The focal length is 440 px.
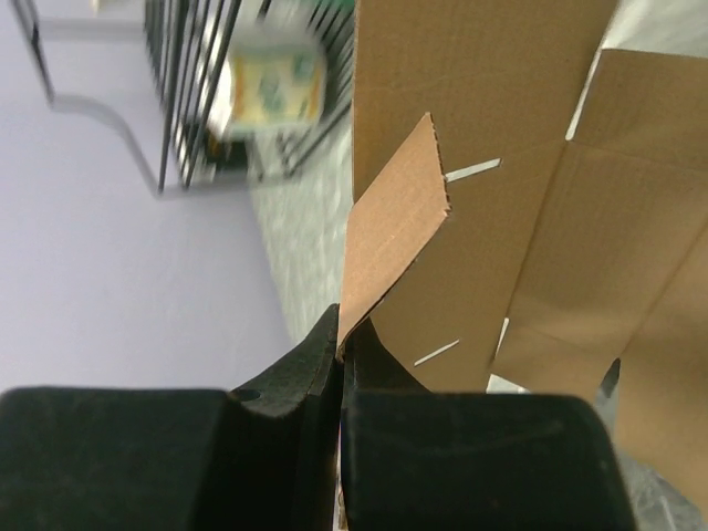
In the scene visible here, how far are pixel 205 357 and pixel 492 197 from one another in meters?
0.649

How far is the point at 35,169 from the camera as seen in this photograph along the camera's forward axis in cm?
66.1

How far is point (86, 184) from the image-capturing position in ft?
2.253

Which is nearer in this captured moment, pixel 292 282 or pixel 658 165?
pixel 658 165

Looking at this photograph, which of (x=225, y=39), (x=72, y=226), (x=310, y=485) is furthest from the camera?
(x=72, y=226)

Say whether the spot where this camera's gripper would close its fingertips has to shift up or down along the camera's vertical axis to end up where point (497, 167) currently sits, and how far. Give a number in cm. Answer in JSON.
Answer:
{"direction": "up", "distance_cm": 5.6}

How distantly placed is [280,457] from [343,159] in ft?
1.376

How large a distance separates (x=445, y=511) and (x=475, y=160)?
14.6cm

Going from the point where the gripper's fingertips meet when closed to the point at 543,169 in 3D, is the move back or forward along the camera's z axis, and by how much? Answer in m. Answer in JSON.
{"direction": "forward", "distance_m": 0.043}

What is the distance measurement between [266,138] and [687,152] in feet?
1.828

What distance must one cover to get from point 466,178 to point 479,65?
0.040 metres

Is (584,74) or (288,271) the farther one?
(288,271)

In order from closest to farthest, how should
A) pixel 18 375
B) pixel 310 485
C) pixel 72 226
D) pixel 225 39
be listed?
pixel 310 485, pixel 225 39, pixel 18 375, pixel 72 226

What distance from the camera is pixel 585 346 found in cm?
23.1

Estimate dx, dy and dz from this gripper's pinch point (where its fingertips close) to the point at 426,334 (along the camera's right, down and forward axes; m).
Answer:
(0.034, 0.014, 0.047)

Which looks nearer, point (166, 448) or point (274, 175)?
point (166, 448)

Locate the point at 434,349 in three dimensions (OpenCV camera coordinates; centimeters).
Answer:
(3.4, 4.1, 20.7)

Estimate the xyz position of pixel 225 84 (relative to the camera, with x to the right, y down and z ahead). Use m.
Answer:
(-0.119, -0.154, 0.374)

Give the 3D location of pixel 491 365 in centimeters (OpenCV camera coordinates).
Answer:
(8.0, 6.3, 26.8)

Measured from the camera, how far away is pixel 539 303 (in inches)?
9.38

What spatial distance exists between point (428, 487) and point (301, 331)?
26.42 inches

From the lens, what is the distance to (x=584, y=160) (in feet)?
0.626

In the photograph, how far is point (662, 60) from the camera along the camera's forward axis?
0.521 ft

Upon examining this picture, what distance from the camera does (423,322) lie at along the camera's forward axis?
0.628 ft

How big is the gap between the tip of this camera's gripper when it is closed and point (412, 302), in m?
0.040

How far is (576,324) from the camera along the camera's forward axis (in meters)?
0.230

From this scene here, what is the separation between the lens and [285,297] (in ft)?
2.351
